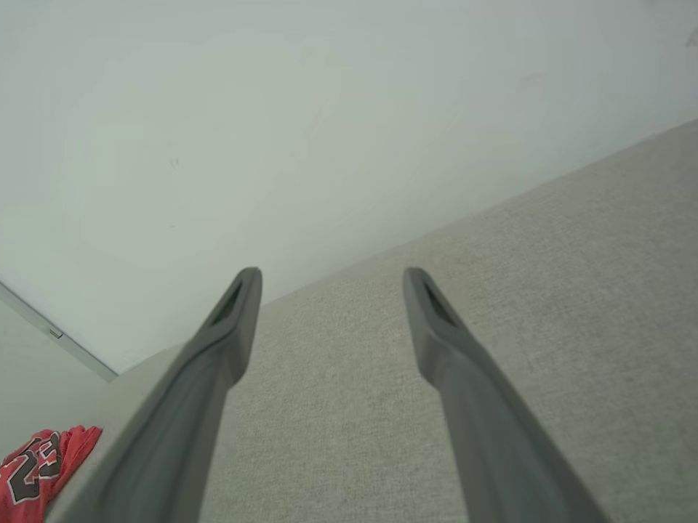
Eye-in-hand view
Is the spot at x=453, y=122 nearer the camera than the spot at x=352, y=357 is? Return a boolean.
False
The spot at x=49, y=79 and the spot at x=446, y=237: which is further from the camera?
spot at x=49, y=79
Pick the nearer of the spot at x=376, y=166 and the spot at x=516, y=322.
spot at x=516, y=322
How far does the spot at x=347, y=205 lie from the point of view of this shot (inches)? Digits only.
24.3
How far apart, point to point, are the spot at x=453, y=122 and the spot at x=347, y=205 (inches)? Digits only.
8.3
